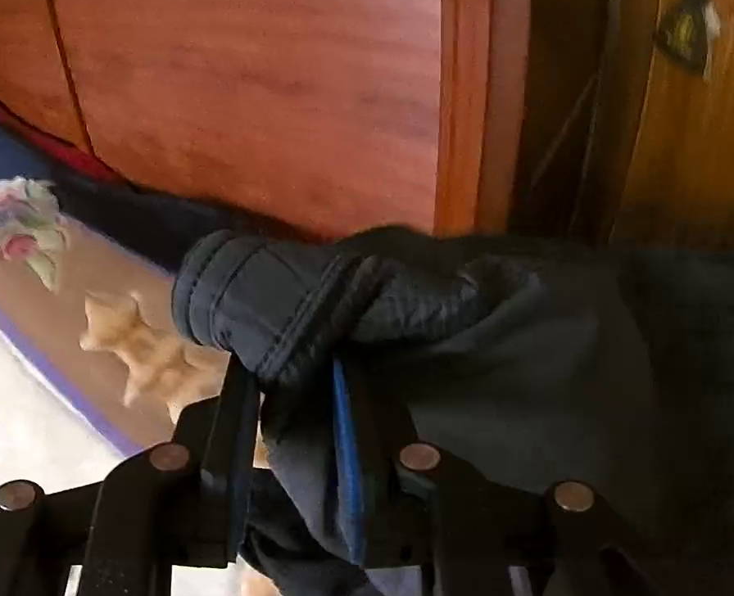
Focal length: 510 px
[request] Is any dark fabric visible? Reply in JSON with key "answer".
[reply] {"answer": "yes"}
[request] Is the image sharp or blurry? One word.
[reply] Blurry
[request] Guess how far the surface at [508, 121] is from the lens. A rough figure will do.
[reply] 33 cm
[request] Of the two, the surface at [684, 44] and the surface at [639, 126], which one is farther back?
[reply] The surface at [639, 126]
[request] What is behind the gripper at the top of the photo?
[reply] There are reddish-brown wooden panels at the top.
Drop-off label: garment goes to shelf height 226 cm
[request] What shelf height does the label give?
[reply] The label gives a shelf height of 226 cm.
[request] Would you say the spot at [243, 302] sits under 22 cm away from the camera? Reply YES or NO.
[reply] YES
